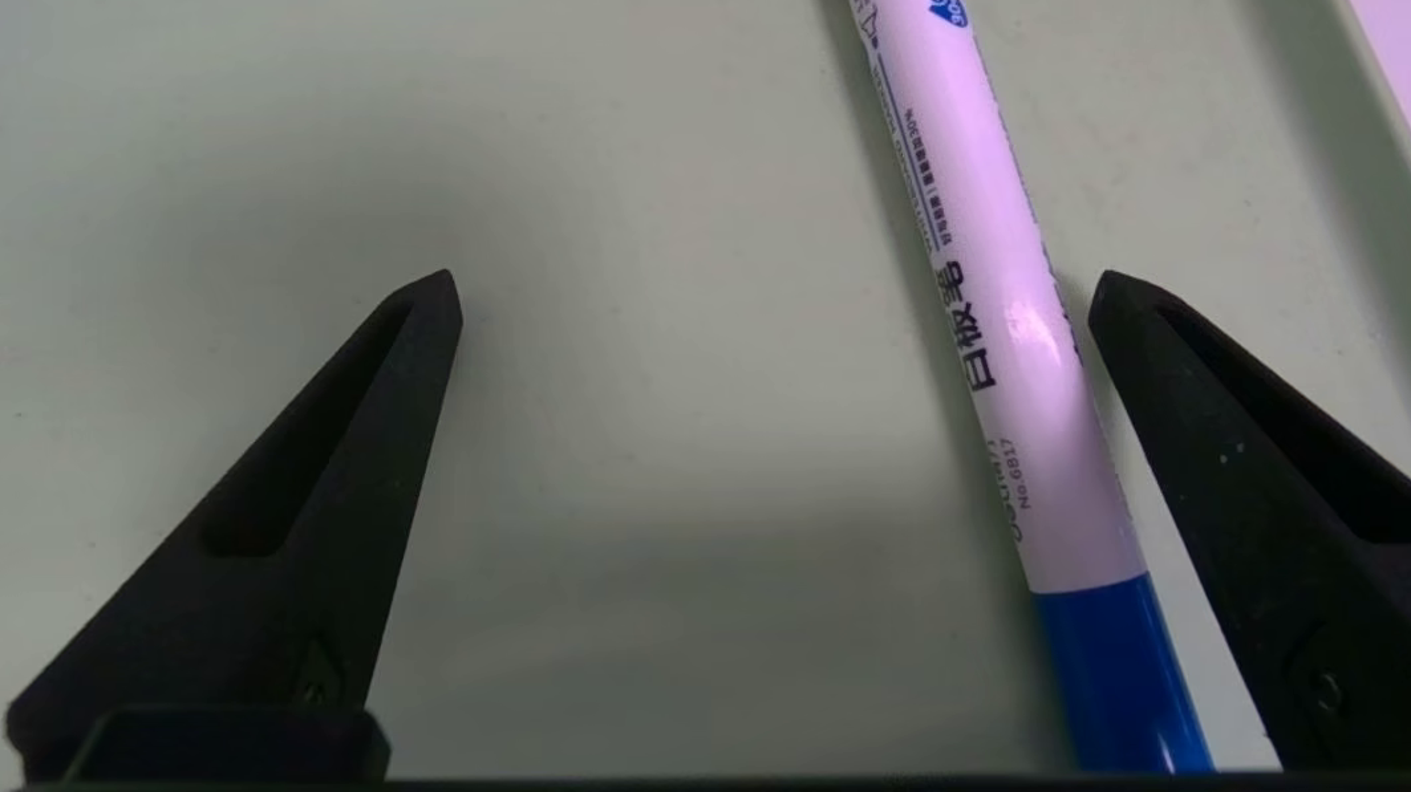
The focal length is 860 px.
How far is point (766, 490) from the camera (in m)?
0.13
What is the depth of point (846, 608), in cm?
12.3
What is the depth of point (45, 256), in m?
0.14
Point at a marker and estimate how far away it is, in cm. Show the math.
Pixel: (990, 289)
Endpoints: (960, 360), (1070, 324)
Size in the image = √((1070 − 960)² + (360 − 324)²) = 116 px
Physical size ≈ 1.6 cm
Distance = focal length × physical size / size in the image = 860 × 1.6 / 116 = 11.9 cm
